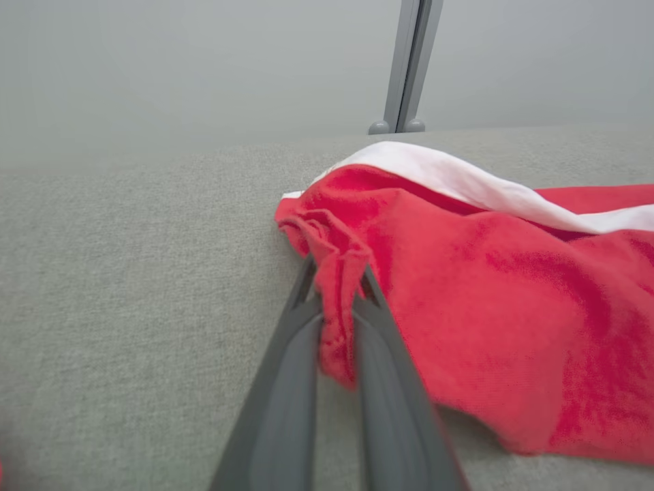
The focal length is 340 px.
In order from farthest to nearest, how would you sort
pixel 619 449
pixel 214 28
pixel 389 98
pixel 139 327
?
pixel 389 98, pixel 214 28, pixel 139 327, pixel 619 449

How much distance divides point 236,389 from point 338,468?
0.154ft

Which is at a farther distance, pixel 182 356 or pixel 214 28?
pixel 214 28

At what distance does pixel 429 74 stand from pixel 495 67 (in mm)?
121

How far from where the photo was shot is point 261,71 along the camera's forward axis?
49.1 centimetres

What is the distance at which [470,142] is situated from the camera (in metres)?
0.290

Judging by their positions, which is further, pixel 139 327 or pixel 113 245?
pixel 113 245

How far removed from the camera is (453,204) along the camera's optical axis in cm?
16.2

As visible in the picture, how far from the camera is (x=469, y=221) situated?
0.140 metres

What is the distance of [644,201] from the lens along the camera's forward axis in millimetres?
168

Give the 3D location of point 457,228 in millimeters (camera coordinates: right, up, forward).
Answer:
(55, 7, 137)

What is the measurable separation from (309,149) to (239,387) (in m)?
0.201

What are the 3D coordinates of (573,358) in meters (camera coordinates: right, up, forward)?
(0.091, -0.042, 0.118)

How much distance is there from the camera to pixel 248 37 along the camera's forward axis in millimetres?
458

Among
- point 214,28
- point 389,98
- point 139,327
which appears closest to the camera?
point 139,327

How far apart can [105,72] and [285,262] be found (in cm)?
47.1

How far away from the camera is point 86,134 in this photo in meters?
0.512

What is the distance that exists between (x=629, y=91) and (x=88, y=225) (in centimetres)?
91.6

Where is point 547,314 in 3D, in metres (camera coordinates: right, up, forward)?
(0.080, -0.025, 0.117)

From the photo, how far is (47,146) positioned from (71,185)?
385mm

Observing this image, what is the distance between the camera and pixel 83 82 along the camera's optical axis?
0.462 meters

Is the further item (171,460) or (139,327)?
(139,327)

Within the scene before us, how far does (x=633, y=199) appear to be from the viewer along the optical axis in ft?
0.557
